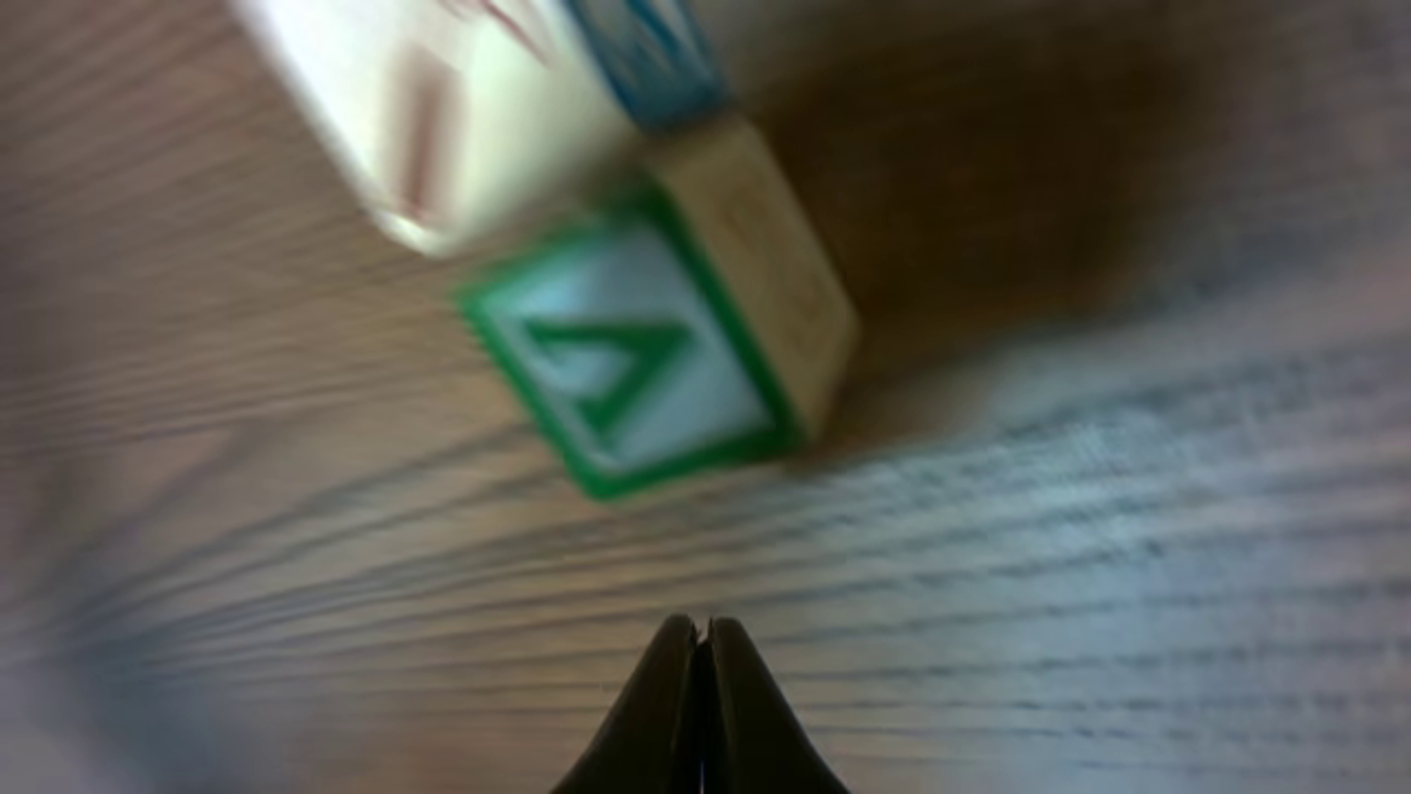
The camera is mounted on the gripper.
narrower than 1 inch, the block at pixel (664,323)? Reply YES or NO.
NO
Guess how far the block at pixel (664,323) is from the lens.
Depth: 2.8 inches.
